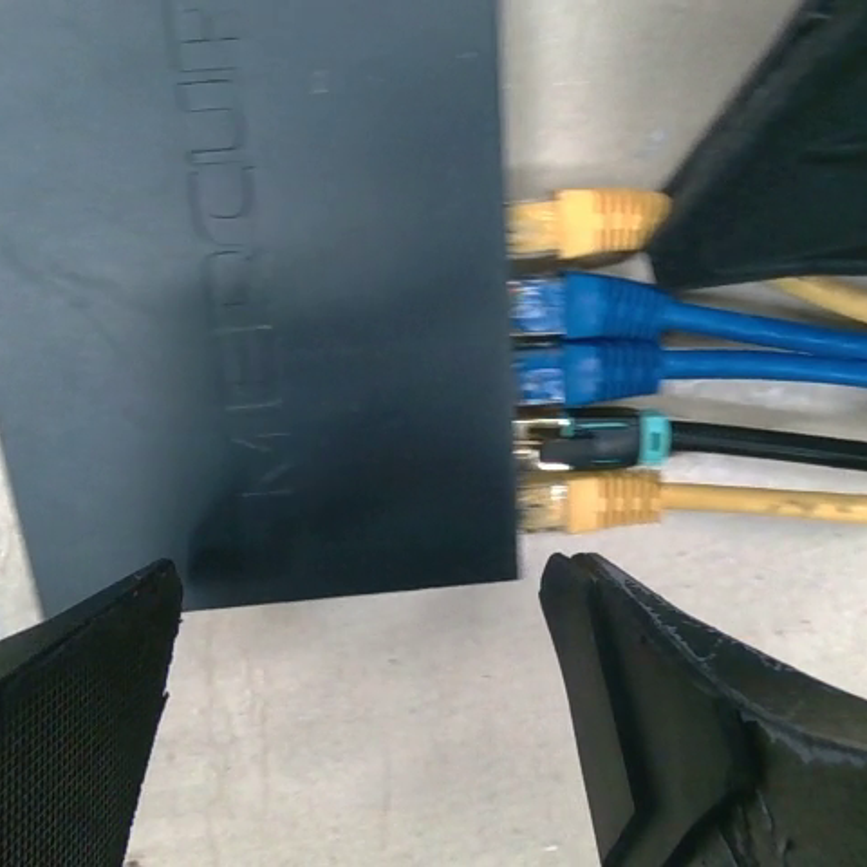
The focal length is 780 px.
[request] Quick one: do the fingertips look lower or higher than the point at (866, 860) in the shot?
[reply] Higher.
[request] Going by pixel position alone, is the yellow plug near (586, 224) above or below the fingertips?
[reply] Above.
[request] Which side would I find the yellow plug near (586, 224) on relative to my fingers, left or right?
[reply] Right.
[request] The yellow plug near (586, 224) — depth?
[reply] ~15.0 centimetres.
